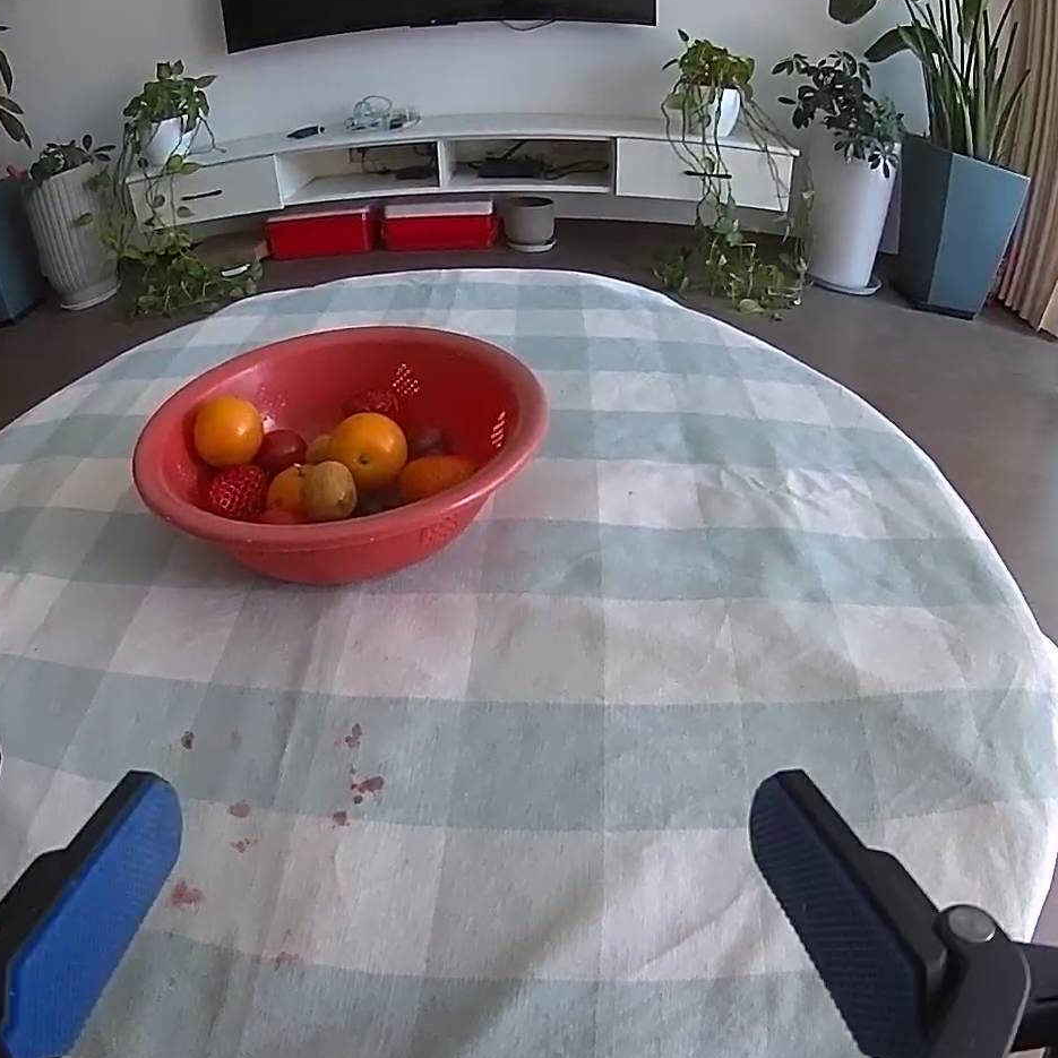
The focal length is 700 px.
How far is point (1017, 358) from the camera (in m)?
1.53
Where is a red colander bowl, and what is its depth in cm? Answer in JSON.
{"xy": [450, 383], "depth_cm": 37.0}
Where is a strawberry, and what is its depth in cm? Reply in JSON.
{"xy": [237, 490], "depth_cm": 31.7}
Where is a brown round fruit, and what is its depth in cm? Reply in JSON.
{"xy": [332, 495], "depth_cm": 29.2}
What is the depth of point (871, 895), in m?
0.07
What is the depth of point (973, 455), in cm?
119.7
